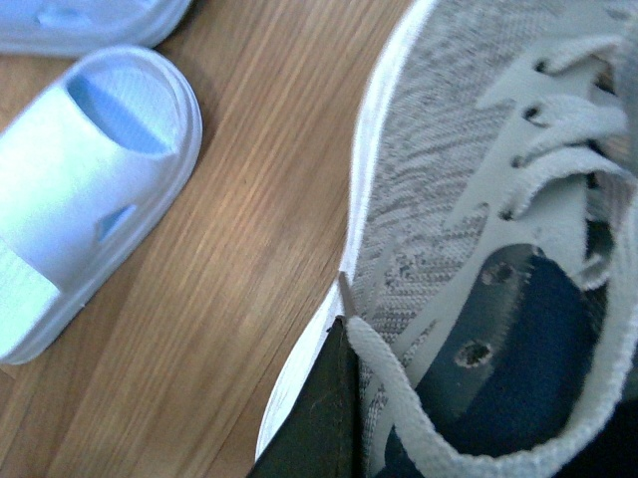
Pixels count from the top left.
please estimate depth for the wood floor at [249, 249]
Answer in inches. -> about 9.2 inches
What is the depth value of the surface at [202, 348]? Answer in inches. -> about 9.7 inches
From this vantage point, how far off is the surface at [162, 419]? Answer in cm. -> about 25.8 centimetres
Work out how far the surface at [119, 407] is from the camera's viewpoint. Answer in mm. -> about 265 millimetres
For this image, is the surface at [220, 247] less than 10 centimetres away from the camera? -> no
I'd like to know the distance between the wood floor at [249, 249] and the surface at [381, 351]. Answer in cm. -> about 16.8 centimetres
